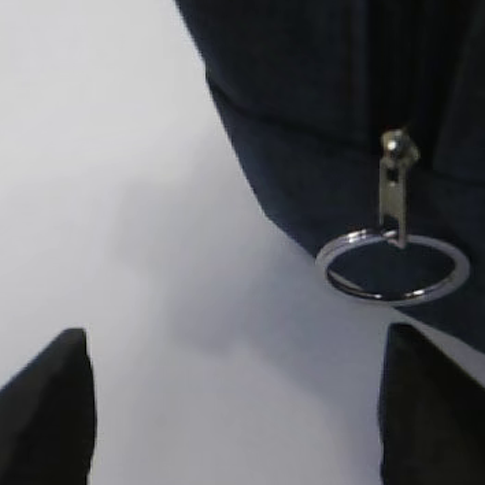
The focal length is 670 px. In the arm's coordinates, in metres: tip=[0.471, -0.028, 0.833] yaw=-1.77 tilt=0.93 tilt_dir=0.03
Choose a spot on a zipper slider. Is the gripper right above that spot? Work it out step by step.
Zipper slider: at (402, 154)
Going straight down, the gripper lands at: (313, 446)
Error right in the picture ≈ 0.035 m
Error up in the picture ≈ 0.025 m
Picture right, in the arm's axes = (cos(yaw), sin(yaw)) = (cos(-1.77), sin(-1.77)) = (-0.198, -0.980)
Picture up, in the arm's axes = (-sin(yaw), cos(yaw)) = (0.980, -0.198)
Move = error right * picture right + error up * picture up = 0.035 * (-0.198, -0.980) + 0.025 * (0.980, -0.198) = (0.018, -0.039) m
Goal = tip + move = (0.471, -0.028) + (0.018, -0.039) = (0.489, -0.067) m
Distance to move = sqrt(0.018^2 + (-0.039)^2) = 0.043 m
Lined up (within 0.02 m)? 0.043 >= 0.02, so no
